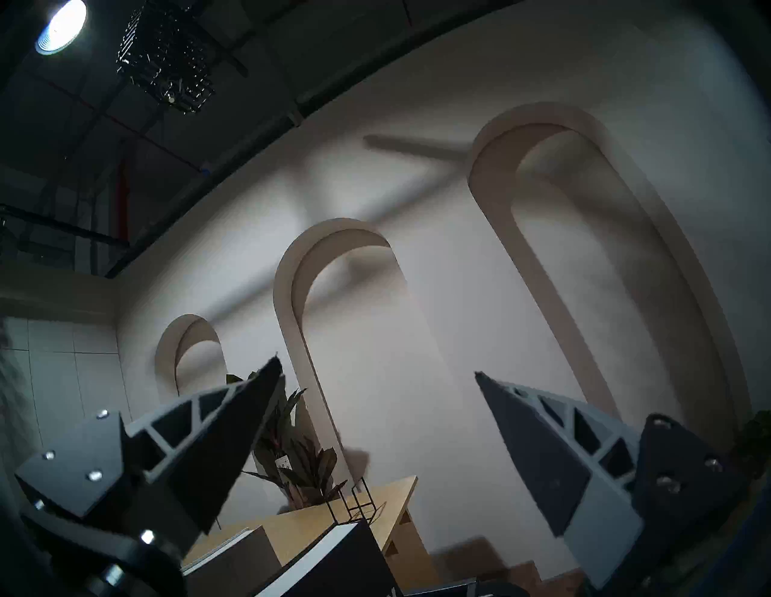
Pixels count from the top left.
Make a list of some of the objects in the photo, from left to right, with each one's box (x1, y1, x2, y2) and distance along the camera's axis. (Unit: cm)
1. dark green potted plant: [226, 374, 305, 493], 143.8 cm
2. black book: [255, 521, 403, 597], 26.4 cm
3. black wire rack: [325, 476, 377, 526], 107.0 cm

